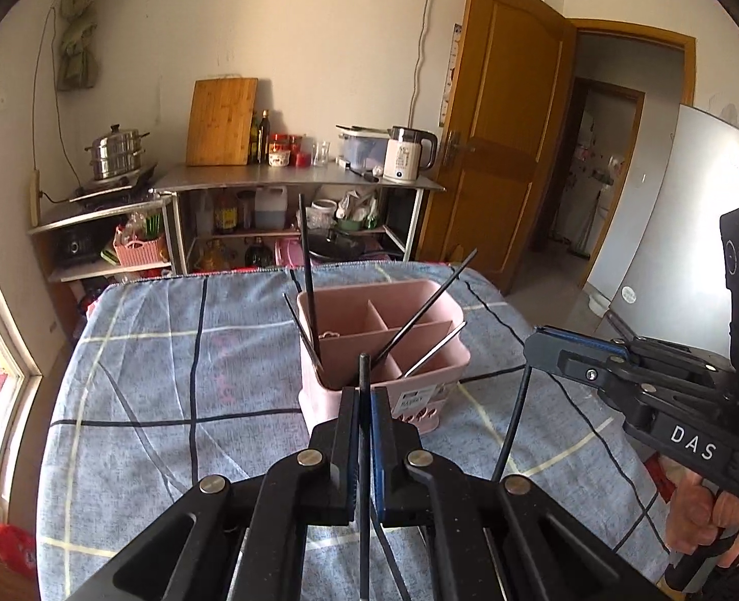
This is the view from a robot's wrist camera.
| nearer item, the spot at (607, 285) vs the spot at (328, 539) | spot at (328, 539) |
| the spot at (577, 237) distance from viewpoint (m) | 3.3 |
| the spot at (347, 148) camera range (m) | 1.4 |
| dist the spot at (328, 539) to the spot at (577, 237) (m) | 4.2 |
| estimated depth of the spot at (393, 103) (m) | 1.4 |
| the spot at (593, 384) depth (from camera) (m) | 0.1 |
